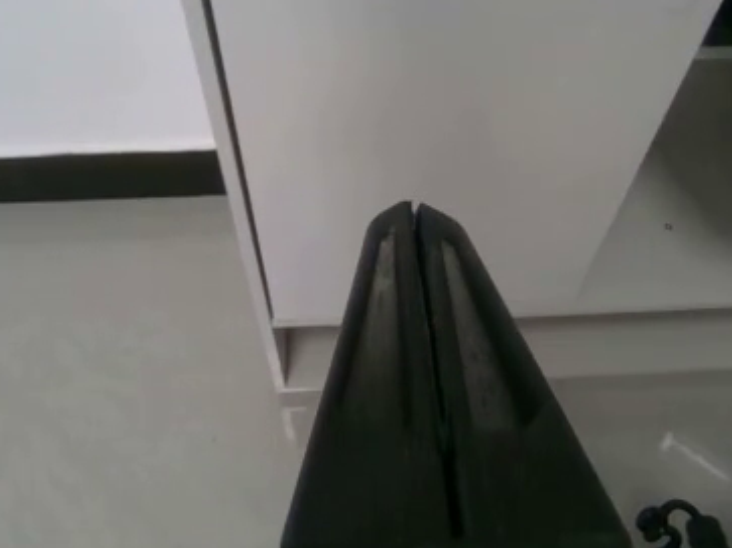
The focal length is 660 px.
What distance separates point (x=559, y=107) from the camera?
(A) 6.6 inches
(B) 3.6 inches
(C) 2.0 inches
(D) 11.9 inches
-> D
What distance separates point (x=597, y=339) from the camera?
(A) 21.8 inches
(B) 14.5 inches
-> A
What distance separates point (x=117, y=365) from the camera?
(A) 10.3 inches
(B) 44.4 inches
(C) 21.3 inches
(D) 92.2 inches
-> C
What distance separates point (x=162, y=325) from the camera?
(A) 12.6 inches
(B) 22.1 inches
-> B
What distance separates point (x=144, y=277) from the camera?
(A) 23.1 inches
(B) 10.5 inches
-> A
